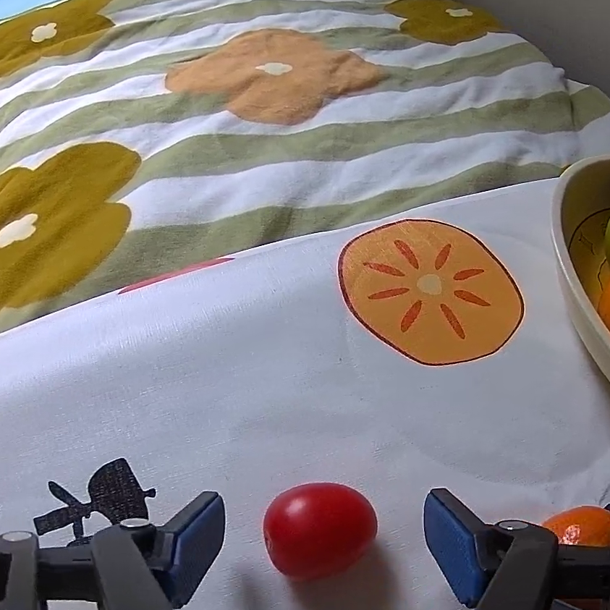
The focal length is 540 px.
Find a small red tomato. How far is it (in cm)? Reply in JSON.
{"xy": [320, 530], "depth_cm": 15.6}
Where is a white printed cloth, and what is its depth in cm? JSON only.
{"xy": [263, 371], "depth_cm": 20.8}
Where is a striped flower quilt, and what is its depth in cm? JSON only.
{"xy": [190, 118], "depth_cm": 58.0}
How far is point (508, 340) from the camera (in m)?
0.22
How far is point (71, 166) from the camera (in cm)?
52.5
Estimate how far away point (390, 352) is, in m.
0.22
